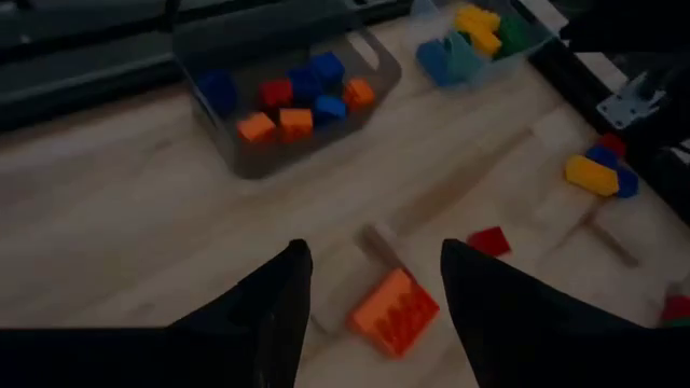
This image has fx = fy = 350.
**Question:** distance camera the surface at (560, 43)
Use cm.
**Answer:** About 58.8 cm.

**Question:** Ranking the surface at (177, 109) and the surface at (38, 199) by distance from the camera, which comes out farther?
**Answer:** The surface at (177, 109).

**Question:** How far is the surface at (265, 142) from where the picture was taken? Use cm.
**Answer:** It's roughly 34.5 cm from the lens.

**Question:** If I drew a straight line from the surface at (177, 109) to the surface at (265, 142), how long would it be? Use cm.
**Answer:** About 10.7 cm, straight-line.

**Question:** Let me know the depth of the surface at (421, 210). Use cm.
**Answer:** 39.2 cm, roughly.

